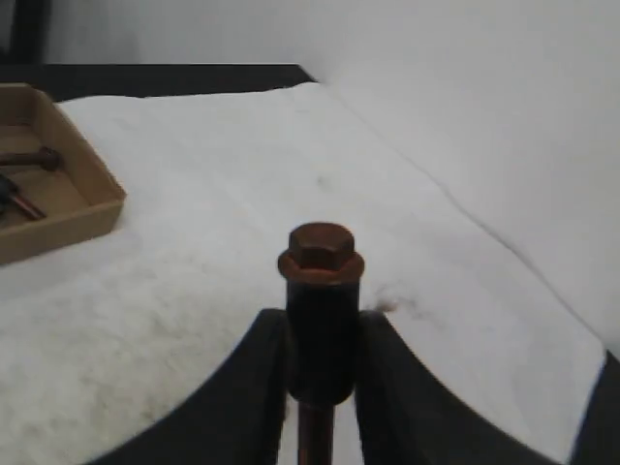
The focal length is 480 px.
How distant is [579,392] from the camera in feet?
1.842

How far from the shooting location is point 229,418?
0.072 metres

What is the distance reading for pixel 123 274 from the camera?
384 mm

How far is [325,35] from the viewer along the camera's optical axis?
0.797 m

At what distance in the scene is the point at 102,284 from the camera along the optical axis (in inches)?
14.53

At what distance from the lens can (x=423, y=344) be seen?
1.620 feet

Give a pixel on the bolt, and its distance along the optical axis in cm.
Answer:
(320, 254), 10.8 cm

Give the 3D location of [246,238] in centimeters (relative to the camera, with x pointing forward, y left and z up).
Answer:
(47.6, 6.4, -2.7)

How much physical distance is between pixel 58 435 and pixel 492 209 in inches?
24.15

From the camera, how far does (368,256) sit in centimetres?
55.0

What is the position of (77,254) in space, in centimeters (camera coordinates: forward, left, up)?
(37.6, 18.2, -3.3)

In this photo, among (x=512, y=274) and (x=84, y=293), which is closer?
(x=84, y=293)

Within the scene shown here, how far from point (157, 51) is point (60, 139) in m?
0.749

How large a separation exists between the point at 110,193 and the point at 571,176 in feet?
1.811

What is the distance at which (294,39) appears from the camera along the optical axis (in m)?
0.843

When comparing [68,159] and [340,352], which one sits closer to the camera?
[340,352]

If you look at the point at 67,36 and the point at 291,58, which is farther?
the point at 67,36

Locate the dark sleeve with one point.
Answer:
(320, 359)

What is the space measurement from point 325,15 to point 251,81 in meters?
0.192
